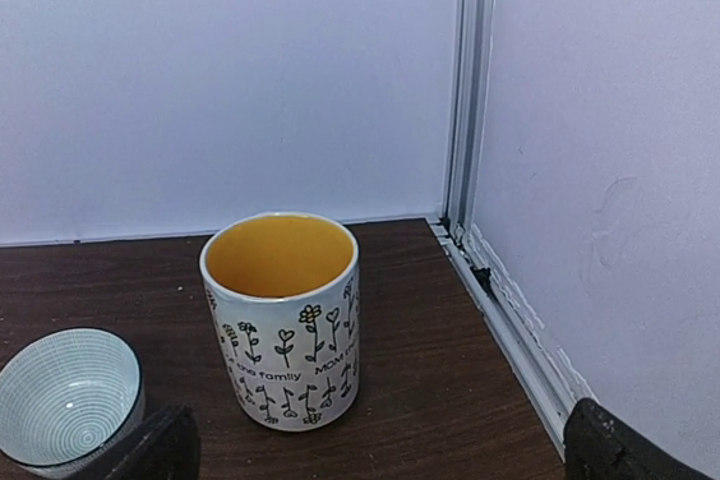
Tool tip moves 200 millimetres along its heading. Still short of the flower-print mug at (280, 271) afterwards? Return a boolean.

false

How far do the fingertips need to slide left or right to match up with the flower-print mug at (280, 271)?

From here, 62 millimetres to the left.

